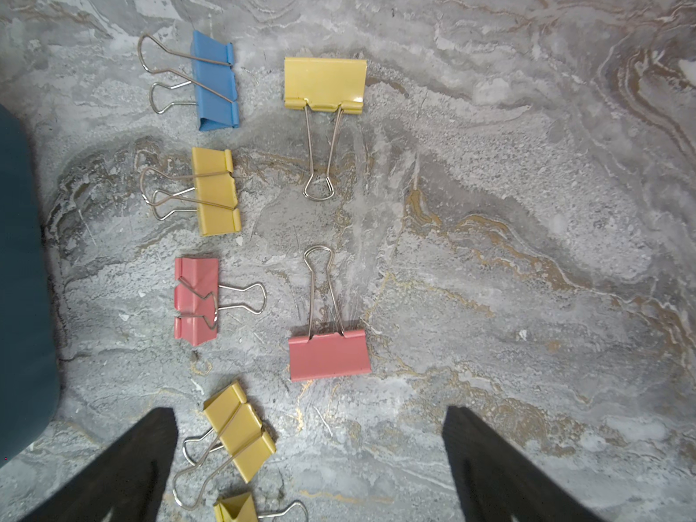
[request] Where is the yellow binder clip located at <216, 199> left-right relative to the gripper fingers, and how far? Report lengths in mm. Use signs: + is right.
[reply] -63
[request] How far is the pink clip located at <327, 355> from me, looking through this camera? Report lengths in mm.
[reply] 190
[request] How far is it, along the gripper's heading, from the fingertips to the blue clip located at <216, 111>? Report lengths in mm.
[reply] 145
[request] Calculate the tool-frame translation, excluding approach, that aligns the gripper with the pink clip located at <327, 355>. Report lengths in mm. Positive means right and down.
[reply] [9, 52]
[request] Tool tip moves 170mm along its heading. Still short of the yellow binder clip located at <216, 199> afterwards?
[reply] No.
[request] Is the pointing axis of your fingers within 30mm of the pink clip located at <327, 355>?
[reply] No.
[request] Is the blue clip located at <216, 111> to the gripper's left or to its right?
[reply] left
